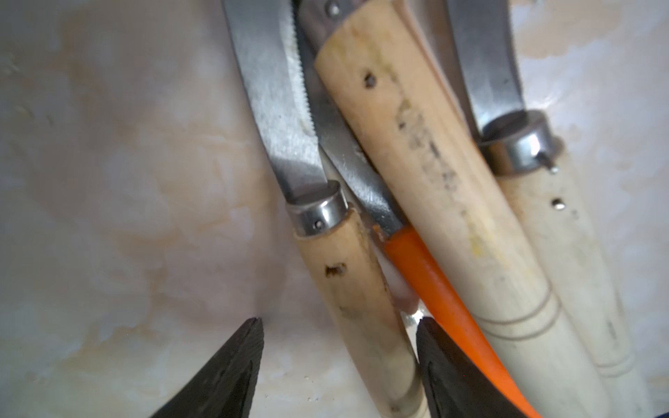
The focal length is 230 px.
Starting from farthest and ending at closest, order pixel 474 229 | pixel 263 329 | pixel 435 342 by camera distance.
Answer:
1. pixel 263 329
2. pixel 435 342
3. pixel 474 229

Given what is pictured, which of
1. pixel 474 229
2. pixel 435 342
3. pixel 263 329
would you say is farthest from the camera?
pixel 263 329

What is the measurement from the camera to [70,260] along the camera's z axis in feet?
0.268

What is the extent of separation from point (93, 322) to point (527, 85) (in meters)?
0.171

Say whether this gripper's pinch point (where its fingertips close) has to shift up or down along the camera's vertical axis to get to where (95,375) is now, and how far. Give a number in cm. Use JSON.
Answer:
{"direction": "down", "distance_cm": 2.2}

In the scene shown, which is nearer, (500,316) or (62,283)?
(500,316)

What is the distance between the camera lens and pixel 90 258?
0.268 ft

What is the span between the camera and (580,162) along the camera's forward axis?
76 mm

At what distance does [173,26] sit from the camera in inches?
2.30

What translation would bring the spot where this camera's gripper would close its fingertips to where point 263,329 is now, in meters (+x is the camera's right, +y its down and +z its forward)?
(-0.031, 0.000, 0.002)

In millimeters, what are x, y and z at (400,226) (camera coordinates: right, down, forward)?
(21, 8, 77)

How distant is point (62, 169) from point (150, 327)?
6.2 centimetres

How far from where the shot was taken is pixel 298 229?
6.5cm

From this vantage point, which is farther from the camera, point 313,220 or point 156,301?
point 156,301

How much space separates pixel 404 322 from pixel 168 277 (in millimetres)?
93

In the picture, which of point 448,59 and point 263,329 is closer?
point 448,59

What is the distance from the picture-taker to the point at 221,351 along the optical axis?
3.02 inches

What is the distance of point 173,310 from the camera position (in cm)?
9.2

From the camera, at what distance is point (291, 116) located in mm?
61

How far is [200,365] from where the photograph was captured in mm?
104

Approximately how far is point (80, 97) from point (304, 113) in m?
0.061

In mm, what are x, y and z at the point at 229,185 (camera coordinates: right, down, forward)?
(-34, -4, 74)

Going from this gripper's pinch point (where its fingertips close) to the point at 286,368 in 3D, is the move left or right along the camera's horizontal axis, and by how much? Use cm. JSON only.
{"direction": "left", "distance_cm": 2.3}

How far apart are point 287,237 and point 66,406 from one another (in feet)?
0.454

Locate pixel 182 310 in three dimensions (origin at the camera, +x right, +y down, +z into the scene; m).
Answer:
(-0.061, 0.041, 0.092)

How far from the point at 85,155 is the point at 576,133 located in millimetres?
149

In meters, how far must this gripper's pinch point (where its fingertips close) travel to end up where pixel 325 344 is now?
0.012
